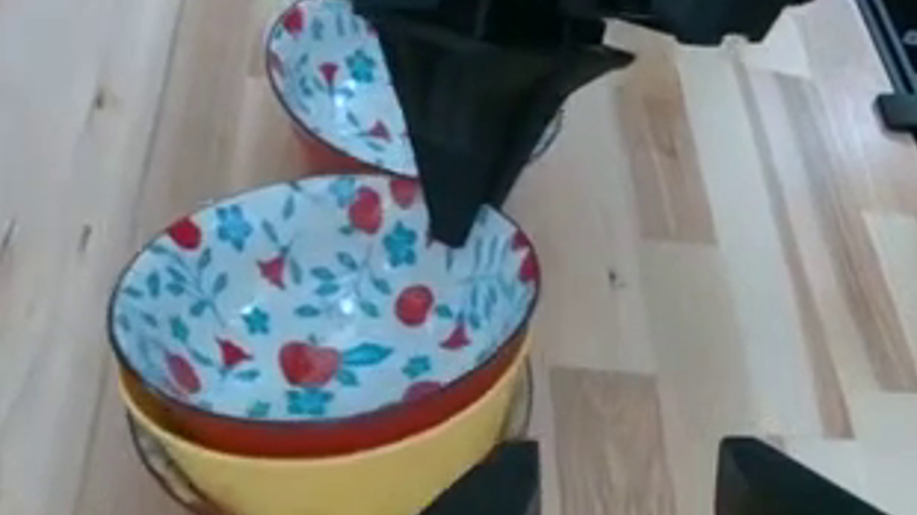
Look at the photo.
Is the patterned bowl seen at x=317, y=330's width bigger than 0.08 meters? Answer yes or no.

yes

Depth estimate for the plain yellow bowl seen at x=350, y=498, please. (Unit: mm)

243 millimeters

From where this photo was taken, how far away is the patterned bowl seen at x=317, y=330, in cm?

31.2 centimeters

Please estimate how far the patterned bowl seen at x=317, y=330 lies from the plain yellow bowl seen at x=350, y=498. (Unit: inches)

3.3 inches

